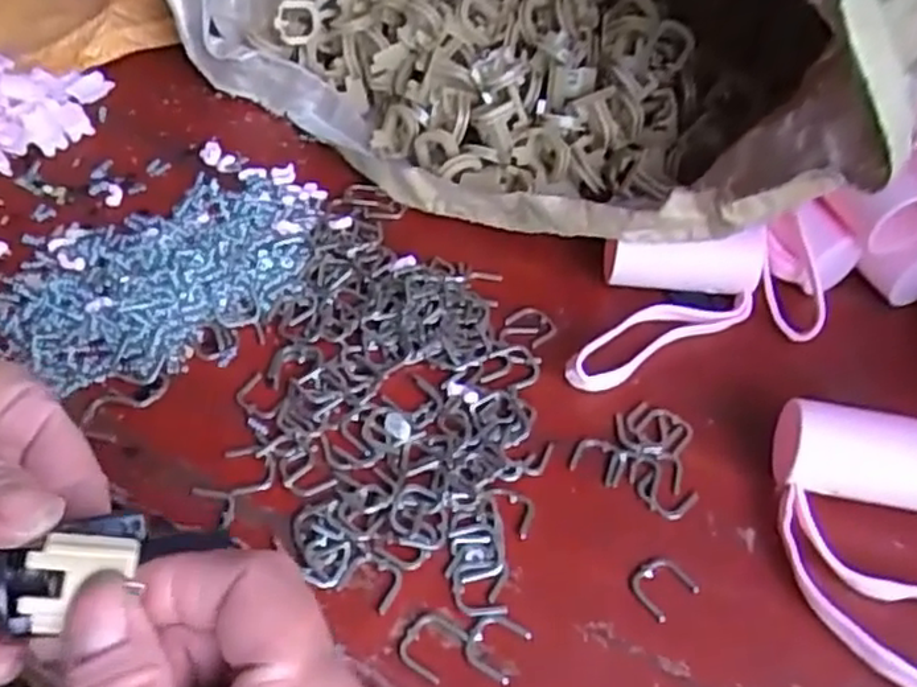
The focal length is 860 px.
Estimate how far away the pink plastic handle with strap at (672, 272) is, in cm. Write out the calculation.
Edge pixels: (569, 383), (765, 228)
Physical span ≈ 10.2 cm
Apparent span = √((765 − 569)² + (383 − 228)²) = 250 px
Distance = focal length × physical span / apparent span = 860 × 10.2 / 250 = 35.1 cm
